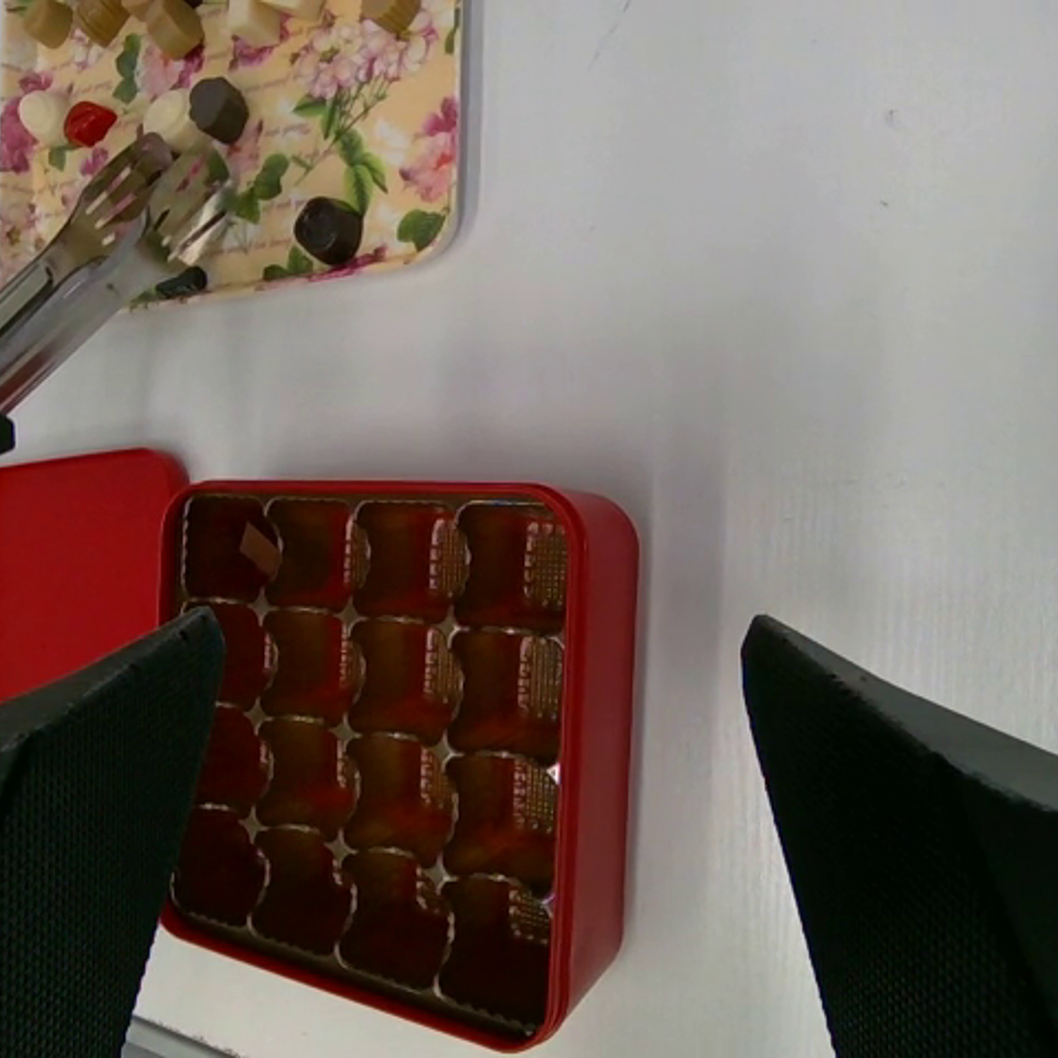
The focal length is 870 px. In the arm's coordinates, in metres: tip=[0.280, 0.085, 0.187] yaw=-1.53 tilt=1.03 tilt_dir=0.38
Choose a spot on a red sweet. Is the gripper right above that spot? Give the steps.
Red sweet: pixel (87, 122)
Where the gripper would land: (723, 610)
Gap right in the image ≈ -0.322 m
Gap up in the image ≈ 0.249 m
Image right, in the arm's axes = (cos(yaw), sin(yaw)) = (cos(-1.53), sin(-1.53)) = (0.041, -0.999)
Image up, in the arm's axes = (-sin(yaw), cos(yaw)) = (0.999, 0.041)
Move = gap right · image right + gap up · image up = -0.322 · (0.041, -0.999) + 0.249 · (0.999, 0.041) = (0.236, 0.332) m
Target = tip + move = (0.280, 0.085) + (0.236, 0.332) = (0.516, 0.417) m
Length of the move = √(0.236² + 0.332²) = 0.407 m
Lined up (within 0.02 m)? 0.407 ≥ 0.02, so no
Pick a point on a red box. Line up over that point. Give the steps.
Red box: pixel (73, 552)
Where the gripper would land: (723, 610)
Gap right in the image ≈ -0.345 m
Gap up in the image ≈ 0.024 m
Image right, in the arm's axes = (cos(yaw), sin(yaw)) = (cos(-1.53), sin(-1.53)) = (0.041, -0.999)
Image up, in the arm's axes = (-sin(yaw), cos(yaw)) = (0.999, 0.041)
Move = gap right · image right + gap up · image up = -0.345 · (0.041, -0.999) + 0.024 · (0.999, 0.041) = (0.010, 0.346) m
Target = tip + move = (0.280, 0.085) + (0.010, 0.346) = (0.290, 0.431) m
Length of the move = √(0.010² + 0.346²) = 0.346 m
Lined up before moving (within 0.02 m)? 0.346 ≥ 0.02, so no
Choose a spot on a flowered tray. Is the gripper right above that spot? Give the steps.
Flowered tray: pixel (355, 104)
Where the gripper would land: (723, 610)
Gap right in the image ≈ -0.154 m
Gap up in the image ≈ 0.218 m
Image right, in the arm's axes = (cos(yaw), sin(yaw)) = (cos(-1.53), sin(-1.53)) = (0.041, -0.999)
Image up, in the arm's axes = (-sin(yaw), cos(yaw)) = (0.999, 0.041)
Move = gap right · image right + gap up · image up = -0.154 · (0.041, -0.999) + 0.218 · (0.999, 0.041) = (0.211, 0.163) m
Target = tip + move = (0.280, 0.085) + (0.211, 0.163) = (0.491, 0.248) m
Length of the move = √(0.211² + 0.163²) = 0.267 m
Lined up (within 0.02 m)? 0.267 ≥ 0.02, so no
